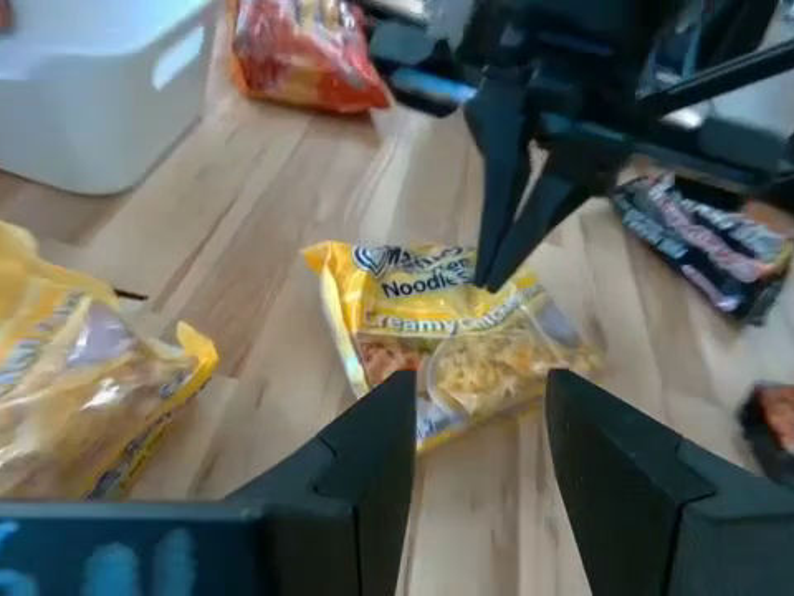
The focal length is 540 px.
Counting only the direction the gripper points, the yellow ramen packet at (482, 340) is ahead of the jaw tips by 127 mm.
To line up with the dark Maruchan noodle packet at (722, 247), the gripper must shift right.
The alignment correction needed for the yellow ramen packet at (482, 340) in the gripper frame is 8 mm to the right and 44 mm down.
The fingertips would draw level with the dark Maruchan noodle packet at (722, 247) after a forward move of 291 mm.
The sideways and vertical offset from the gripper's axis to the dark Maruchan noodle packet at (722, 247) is 198 mm to the right and 41 mm down.
